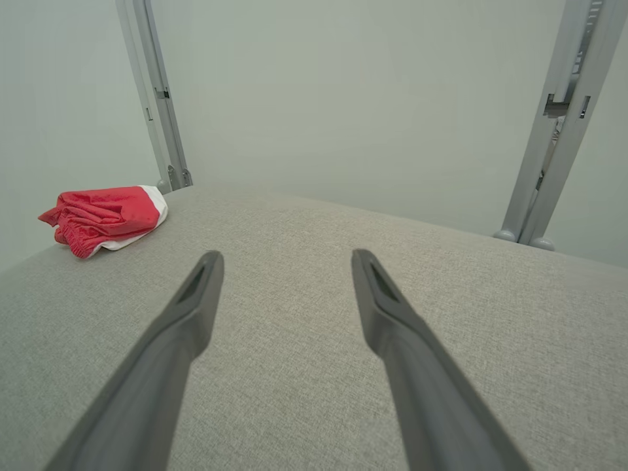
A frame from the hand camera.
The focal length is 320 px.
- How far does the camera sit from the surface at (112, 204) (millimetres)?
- 423 mm
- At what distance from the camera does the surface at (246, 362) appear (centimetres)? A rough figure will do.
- 26 cm
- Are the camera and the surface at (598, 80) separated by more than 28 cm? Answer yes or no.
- yes
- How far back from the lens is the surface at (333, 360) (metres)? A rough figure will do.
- 0.26 m
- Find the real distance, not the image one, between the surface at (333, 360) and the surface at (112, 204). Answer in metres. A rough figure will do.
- 0.37 m
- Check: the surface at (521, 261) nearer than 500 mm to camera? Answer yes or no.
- yes
